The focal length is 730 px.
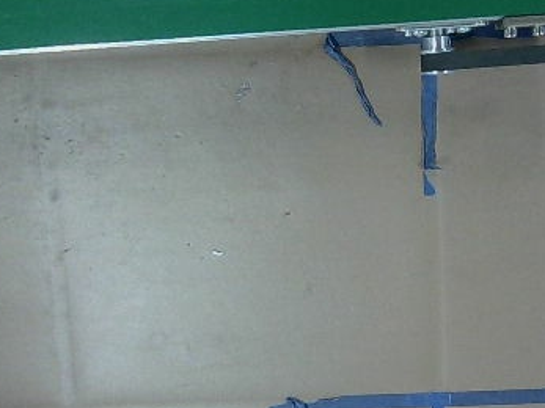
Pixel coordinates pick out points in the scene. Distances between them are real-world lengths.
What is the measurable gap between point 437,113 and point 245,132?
0.122m

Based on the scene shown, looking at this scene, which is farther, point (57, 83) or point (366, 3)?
point (57, 83)

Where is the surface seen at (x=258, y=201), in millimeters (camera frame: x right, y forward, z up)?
(-9, 476, 2)

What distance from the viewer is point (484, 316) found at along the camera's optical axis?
469 millimetres

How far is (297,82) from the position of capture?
1.505 feet

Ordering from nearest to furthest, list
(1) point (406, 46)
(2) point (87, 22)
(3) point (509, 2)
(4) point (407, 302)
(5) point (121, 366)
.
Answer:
(3) point (509, 2), (2) point (87, 22), (1) point (406, 46), (4) point (407, 302), (5) point (121, 366)

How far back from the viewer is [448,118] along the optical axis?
0.450 meters

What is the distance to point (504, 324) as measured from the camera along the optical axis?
1.536ft

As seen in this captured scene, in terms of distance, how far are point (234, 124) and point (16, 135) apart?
14.1 cm

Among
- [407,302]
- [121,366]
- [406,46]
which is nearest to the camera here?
[406,46]

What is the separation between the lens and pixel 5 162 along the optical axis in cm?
49.3

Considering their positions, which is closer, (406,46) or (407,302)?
(406,46)

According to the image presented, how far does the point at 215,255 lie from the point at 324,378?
10.9 cm

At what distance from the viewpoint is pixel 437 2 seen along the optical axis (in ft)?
1.221

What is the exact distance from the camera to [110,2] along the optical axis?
0.395 m

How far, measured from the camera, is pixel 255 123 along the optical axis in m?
0.467

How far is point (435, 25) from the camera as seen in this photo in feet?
1.238

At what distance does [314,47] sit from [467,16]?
112mm

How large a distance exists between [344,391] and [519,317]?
0.125 m

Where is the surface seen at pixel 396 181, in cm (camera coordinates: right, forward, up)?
(7.9, 46.1, 1.4)

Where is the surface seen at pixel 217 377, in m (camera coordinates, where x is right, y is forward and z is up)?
(-0.036, 0.500, -0.115)

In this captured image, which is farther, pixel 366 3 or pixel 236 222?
pixel 236 222

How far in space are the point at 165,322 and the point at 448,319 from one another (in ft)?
0.610
